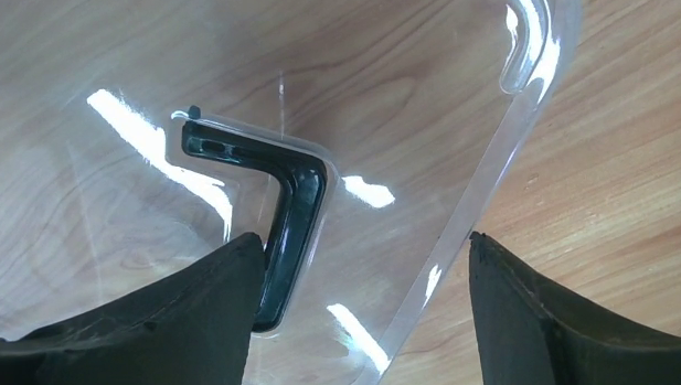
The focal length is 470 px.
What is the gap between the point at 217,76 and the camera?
13.9 cm

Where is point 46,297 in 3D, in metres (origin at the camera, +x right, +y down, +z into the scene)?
(-0.118, 0.042, 0.200)

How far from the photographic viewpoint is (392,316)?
19.8 cm

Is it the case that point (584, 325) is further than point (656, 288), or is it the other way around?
point (656, 288)

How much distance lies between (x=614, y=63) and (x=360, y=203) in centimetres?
8.9

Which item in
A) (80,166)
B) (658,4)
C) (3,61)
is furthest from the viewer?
(80,166)

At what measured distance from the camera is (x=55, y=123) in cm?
15.1

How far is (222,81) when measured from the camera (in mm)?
140

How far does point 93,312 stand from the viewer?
8.9 centimetres

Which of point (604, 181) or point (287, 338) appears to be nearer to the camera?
point (604, 181)

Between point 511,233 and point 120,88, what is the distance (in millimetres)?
136

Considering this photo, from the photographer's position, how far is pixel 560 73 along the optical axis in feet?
0.43

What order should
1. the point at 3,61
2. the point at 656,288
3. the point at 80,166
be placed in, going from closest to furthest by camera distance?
the point at 3,61
the point at 80,166
the point at 656,288

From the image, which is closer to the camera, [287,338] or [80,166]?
[80,166]

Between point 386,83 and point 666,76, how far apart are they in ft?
0.27

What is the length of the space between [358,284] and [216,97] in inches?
3.52

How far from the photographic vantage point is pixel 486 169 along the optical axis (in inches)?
6.00

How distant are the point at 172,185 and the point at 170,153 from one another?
13mm

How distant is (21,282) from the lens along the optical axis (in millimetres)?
196

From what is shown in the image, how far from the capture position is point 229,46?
0.438ft

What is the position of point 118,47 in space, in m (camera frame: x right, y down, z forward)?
(-0.061, -0.040, 0.136)

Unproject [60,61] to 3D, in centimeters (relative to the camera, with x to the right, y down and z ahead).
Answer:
(-7.9, -3.7, 13.9)

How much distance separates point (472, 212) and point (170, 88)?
0.345ft
